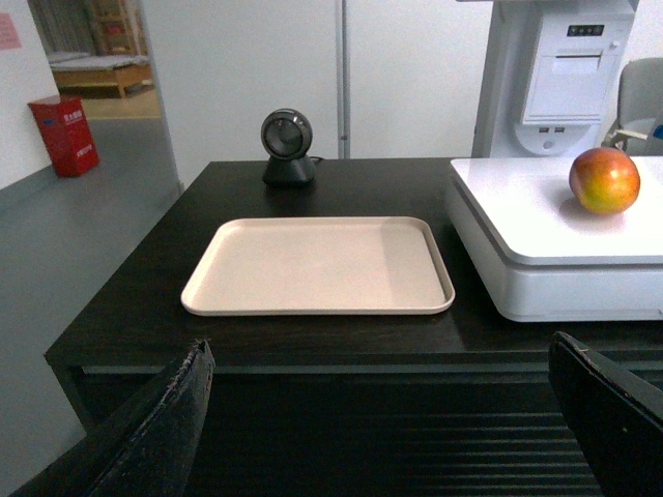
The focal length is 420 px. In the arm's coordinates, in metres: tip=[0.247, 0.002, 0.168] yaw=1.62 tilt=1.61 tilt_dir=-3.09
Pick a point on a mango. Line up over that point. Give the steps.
Mango: pixel (603, 179)
Spot straight below the gripper: below the picture
Gap right in the picture ≈ 0.256 m
Gap up in the picture ≈ 0.322 m
Picture right, in the arm's axes = (cos(yaw), sin(yaw)) = (cos(1.62), sin(1.62)) = (-0.049, 0.999)
Picture up, in the arm's axes = (-sin(yaw), cos(yaw)) = (-0.999, -0.049)
Move = gap right × picture right + gap up × picture up = 0.256 × (-0.049, 0.999) + 0.322 × (-0.999, -0.049) = (-0.334, 0.240) m
Goal = tip + move = (0.247, 0.002) + (-0.334, 0.240) = (-0.087, 0.242) m
Length of the move = √((-0.334)² + 0.240²) = 0.411 m
Lined up before moving (within 0.02 m)? 0.411 ≥ 0.02, so no
